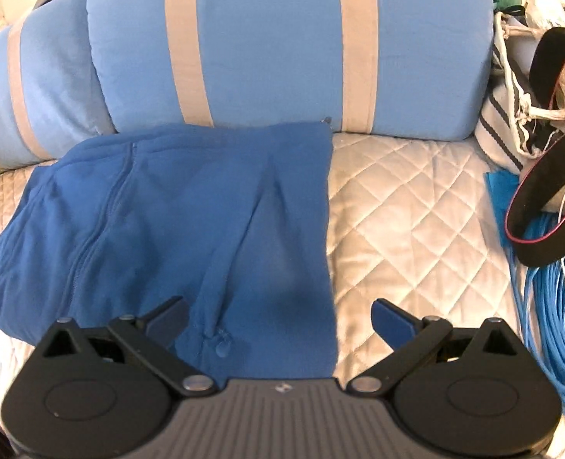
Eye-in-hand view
In terms of distance to the camera, which is greater: the spot at pixel (384,366) or the spot at pixel (485,292)?

The spot at pixel (485,292).

Say which is nearer to the lens: the spot at pixel (134,303) or the spot at pixel (151,149).

The spot at pixel (134,303).

the depth at the spot at pixel (391,296) in m?

0.275 metres.

What's the depth to the spot at pixel (431,395) in m?

0.050 metres.

Is the spot at pixel (252,240) in excess of 0.6 metres from the lens? Return a boolean.

False

